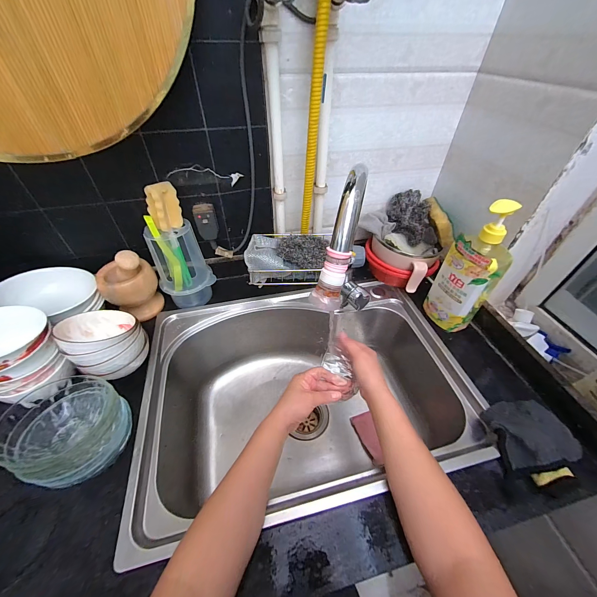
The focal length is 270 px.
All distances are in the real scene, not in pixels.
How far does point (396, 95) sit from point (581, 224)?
1.350 ft

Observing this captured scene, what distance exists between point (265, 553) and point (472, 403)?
15.56 inches

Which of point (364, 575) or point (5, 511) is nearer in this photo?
point (364, 575)

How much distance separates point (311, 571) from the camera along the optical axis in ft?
1.054

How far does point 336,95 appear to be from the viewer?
483 mm

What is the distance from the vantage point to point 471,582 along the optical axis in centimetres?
26.6

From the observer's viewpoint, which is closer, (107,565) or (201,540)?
(201,540)

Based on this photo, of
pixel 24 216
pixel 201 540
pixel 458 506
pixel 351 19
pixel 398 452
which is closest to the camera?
pixel 201 540

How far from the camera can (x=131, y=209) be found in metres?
0.560

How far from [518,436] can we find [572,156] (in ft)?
1.381

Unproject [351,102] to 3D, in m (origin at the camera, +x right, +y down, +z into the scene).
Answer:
(0.098, -0.364, 0.493)

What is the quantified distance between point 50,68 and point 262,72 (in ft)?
0.918

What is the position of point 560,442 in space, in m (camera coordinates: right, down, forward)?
(0.395, 0.218, 0.401)

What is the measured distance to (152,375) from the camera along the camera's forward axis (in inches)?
19.39

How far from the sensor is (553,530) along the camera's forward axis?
0.513 meters

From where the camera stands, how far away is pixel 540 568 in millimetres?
543

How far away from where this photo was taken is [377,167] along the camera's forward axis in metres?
0.596

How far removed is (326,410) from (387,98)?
0.672 m

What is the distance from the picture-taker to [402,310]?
2.041ft

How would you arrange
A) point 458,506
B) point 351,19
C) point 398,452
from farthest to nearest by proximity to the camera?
point 351,19 > point 398,452 > point 458,506

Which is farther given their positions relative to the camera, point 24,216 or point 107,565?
point 24,216

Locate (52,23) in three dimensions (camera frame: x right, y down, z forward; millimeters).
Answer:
(-259, -289, 279)

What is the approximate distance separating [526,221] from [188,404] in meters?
0.735
